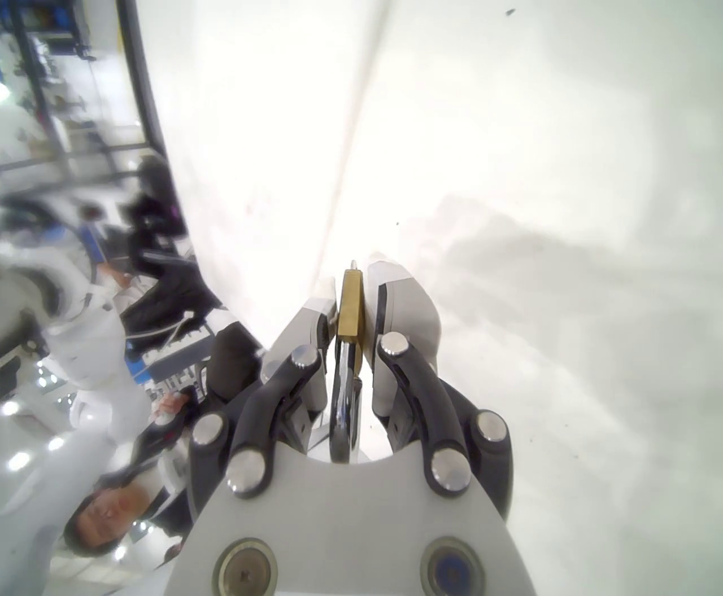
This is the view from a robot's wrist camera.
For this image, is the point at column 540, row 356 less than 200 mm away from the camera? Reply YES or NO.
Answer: YES.
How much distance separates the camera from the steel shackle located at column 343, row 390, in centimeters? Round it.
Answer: 10 cm, roughly.
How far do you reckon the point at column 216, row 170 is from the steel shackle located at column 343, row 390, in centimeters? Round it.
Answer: My estimate is 30 cm.
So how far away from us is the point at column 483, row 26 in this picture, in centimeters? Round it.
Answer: Roughly 10 cm from the viewpoint.
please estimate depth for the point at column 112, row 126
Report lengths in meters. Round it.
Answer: 2.40 m or so.
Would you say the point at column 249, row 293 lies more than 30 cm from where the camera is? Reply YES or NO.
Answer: YES.
